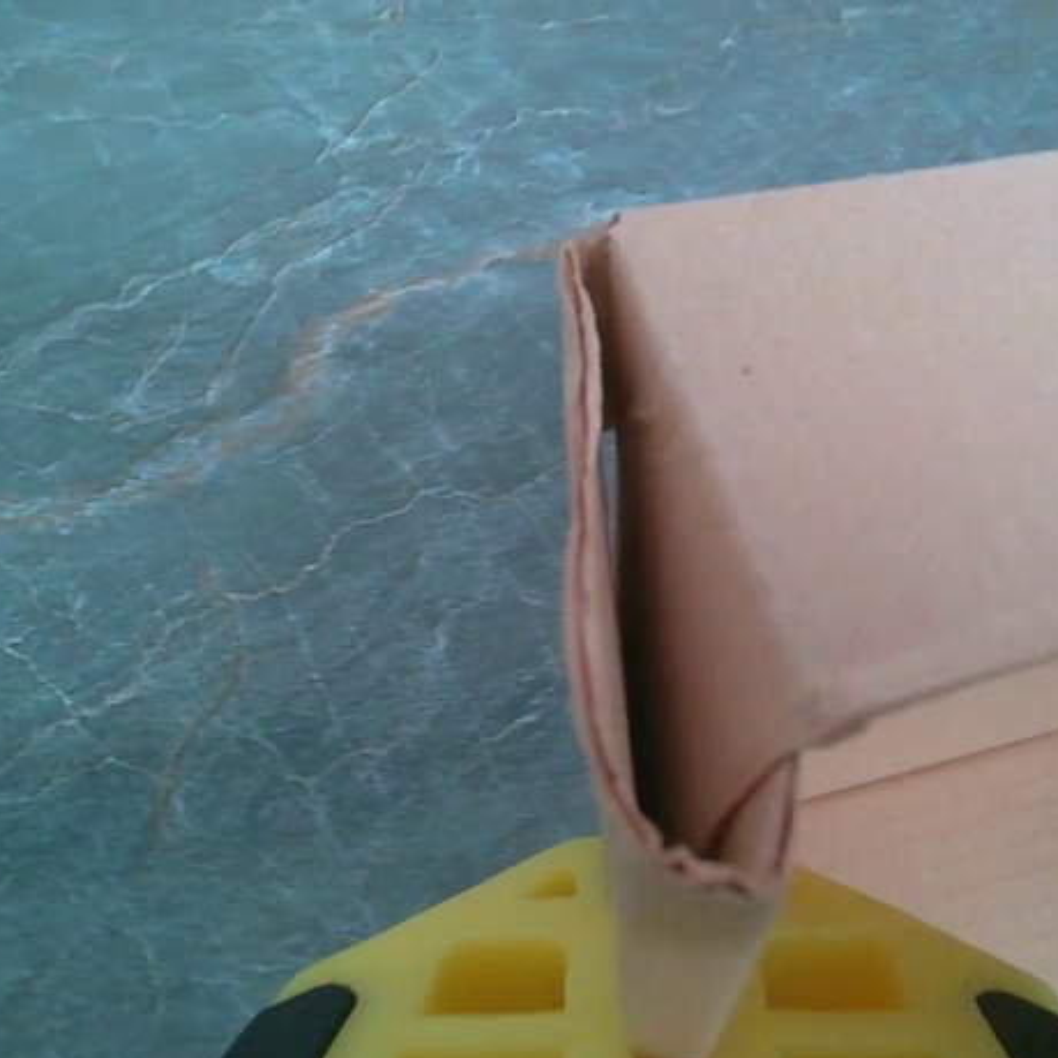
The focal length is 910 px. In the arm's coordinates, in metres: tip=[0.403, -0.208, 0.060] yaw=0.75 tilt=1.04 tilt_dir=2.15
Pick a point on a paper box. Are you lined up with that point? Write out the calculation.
Paper box: at (964, 416)
Where the gripper would land if it went straight down: (580, 959)
Gap right in the picture ~ 0.008 m
Gap up in the picture ~ 0.022 m
Picture right, in the arm's axes = (cos(yaw), sin(yaw)) = (cos(0.75), sin(0.75)) = (0.732, 0.682)
Picture up, in the arm's axes = (-sin(yaw), cos(yaw)) = (-0.682, 0.732)
Move = gap right * picture right + gap up * picture up = 0.008 * (0.732, 0.682) + 0.022 * (-0.682, 0.732) = (-0.009, 0.022) m
Target = tip + move = (0.403, -0.208) + (-0.009, 0.022) = (0.394, -0.186) m
Length of the move = sqrt((-0.009)**2 + 0.022**2) = 0.024 m
Lined up (within 0.02 m)? 0.024 >= 0.02, so no
